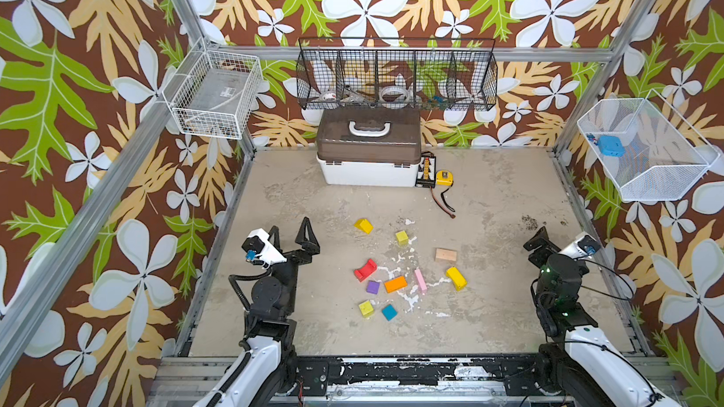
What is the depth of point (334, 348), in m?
0.81
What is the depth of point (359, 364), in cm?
78.7
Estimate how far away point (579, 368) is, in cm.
62.0
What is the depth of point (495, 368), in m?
0.77
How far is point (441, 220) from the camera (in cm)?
103.1
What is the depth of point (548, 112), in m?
1.15
